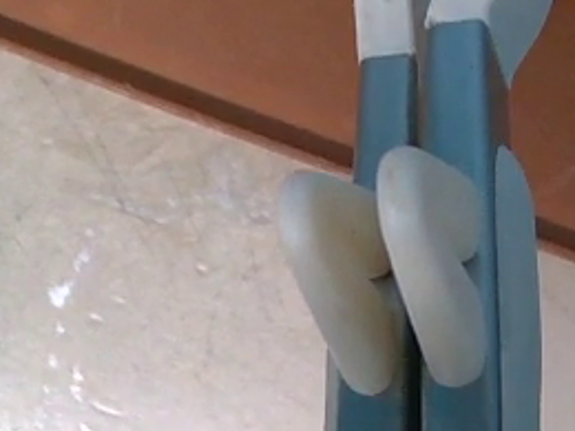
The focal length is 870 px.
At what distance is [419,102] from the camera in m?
0.10

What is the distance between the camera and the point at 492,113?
0.10 meters

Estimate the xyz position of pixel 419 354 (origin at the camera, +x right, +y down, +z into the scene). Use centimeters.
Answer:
(1.4, 1.4, 8.9)

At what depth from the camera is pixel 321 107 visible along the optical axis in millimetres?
256

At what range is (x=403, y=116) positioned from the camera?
0.10 meters

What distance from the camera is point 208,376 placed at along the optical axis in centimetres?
26.2

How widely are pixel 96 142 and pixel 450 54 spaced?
0.18m

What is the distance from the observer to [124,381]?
264mm

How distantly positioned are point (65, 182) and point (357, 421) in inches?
7.65

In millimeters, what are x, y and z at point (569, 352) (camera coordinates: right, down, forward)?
(85, 41, 252)

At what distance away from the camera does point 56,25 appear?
0.861 ft

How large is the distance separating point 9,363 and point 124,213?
56 millimetres

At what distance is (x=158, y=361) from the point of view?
0.864 ft

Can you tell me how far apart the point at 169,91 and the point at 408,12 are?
0.16 meters

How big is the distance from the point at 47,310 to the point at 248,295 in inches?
2.32

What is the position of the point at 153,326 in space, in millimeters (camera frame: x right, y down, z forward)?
(-39, 33, 264)

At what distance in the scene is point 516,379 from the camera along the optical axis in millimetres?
86

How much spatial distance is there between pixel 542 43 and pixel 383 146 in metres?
0.17
